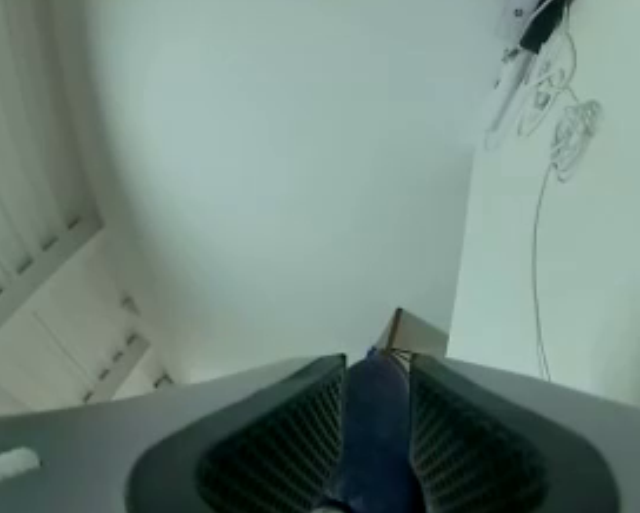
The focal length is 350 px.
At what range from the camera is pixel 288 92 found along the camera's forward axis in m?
1.063

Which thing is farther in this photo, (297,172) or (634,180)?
(297,172)

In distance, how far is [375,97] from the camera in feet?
3.156

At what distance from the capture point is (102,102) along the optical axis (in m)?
1.454

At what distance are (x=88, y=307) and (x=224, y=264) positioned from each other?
156.0 cm

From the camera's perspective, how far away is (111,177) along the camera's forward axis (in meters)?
1.828

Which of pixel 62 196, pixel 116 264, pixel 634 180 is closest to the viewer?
pixel 634 180

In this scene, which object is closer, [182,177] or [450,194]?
[450,194]

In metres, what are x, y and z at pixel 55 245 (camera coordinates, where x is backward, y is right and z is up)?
(-2.079, -1.680, 0.005)

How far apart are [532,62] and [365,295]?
1.222 metres

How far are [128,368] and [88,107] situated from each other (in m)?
2.603

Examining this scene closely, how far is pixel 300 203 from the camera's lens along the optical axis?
1.384 metres

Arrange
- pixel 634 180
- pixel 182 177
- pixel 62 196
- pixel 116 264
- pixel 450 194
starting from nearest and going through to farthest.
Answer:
1. pixel 634 180
2. pixel 450 194
3. pixel 182 177
4. pixel 62 196
5. pixel 116 264

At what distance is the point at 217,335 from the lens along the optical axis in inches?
103.80

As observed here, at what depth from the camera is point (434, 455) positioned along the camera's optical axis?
95mm

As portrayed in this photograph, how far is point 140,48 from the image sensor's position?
1.161 m

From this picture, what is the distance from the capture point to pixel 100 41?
1.214m

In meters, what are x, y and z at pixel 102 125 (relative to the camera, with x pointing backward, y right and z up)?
(-1.565, -1.081, 0.585)

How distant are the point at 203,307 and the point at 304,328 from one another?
0.770 meters

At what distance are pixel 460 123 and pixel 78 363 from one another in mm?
3328

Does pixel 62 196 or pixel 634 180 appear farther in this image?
pixel 62 196

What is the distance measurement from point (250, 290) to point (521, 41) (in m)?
1.754

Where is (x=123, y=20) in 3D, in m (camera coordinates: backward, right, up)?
(-1.099, -0.780, 0.839)
